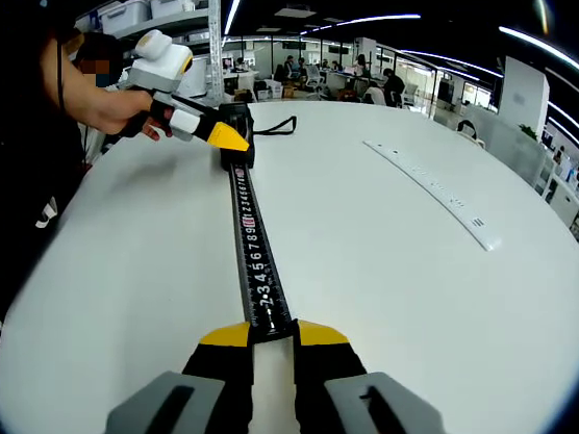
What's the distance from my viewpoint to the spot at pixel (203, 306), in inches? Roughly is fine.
Around 5in.
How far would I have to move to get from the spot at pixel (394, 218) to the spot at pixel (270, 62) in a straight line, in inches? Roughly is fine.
Around 250in.
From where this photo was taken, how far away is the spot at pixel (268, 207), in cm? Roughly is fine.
Around 22cm.
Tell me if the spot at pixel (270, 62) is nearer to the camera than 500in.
Yes.
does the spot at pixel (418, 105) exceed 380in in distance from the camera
No.
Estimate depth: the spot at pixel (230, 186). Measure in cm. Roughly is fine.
Around 25cm.
